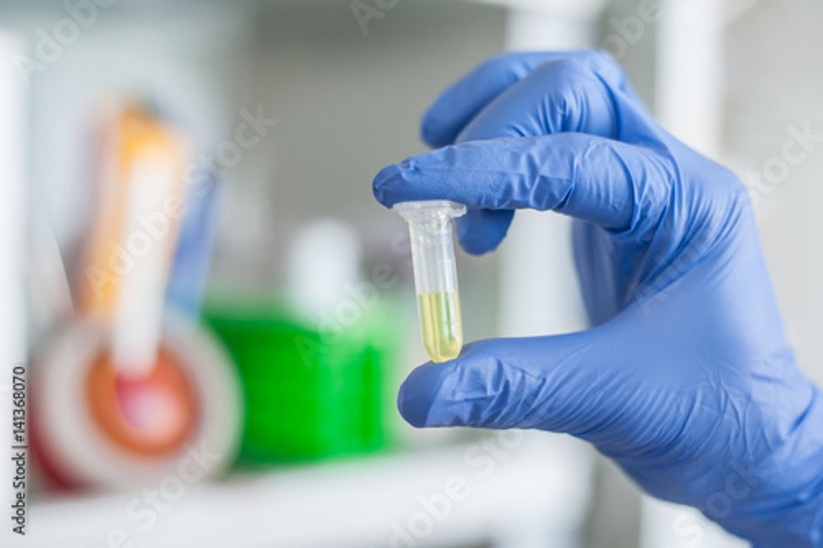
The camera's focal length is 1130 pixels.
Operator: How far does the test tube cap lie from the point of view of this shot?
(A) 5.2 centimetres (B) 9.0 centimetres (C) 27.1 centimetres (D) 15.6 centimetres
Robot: (C)
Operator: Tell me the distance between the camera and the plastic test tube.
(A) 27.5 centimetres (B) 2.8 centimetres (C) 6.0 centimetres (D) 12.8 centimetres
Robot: (A)
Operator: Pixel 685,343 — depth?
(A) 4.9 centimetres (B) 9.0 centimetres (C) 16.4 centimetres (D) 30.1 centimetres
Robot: (D)
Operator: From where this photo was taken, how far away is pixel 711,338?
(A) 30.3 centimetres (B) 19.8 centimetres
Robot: (A)
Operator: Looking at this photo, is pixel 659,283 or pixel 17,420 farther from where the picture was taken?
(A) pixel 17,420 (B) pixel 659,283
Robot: (A)
